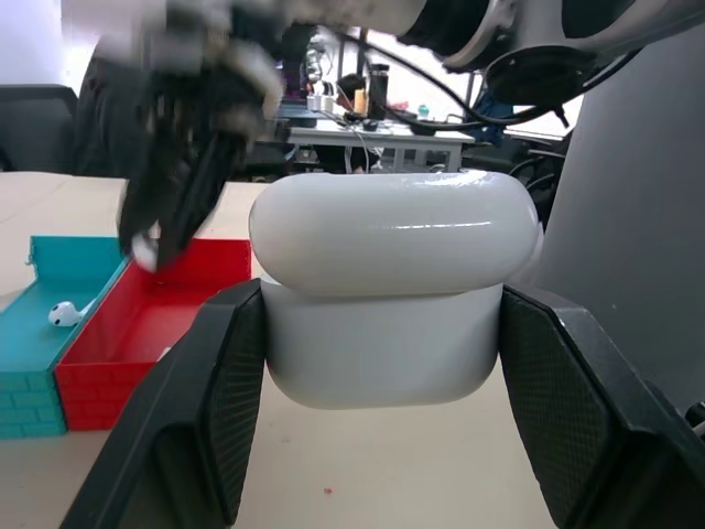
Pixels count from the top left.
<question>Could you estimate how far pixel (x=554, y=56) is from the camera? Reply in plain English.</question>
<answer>259 mm from the camera.</answer>
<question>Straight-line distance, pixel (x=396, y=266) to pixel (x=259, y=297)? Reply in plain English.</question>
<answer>Somewhere around 31 mm.</answer>
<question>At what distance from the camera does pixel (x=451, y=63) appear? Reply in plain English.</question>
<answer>290 mm.</answer>
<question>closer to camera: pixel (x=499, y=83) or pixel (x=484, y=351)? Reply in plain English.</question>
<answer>Going with pixel (x=484, y=351).</answer>
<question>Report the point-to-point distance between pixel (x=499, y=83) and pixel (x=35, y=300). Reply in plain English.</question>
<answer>Roughly 387 mm in a straight line.</answer>
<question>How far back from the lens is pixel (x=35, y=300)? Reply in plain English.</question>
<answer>That's 340 mm.</answer>
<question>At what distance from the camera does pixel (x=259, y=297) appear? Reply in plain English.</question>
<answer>About 90 mm.</answer>
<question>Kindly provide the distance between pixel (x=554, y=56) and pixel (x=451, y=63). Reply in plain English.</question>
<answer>approx 65 mm</answer>
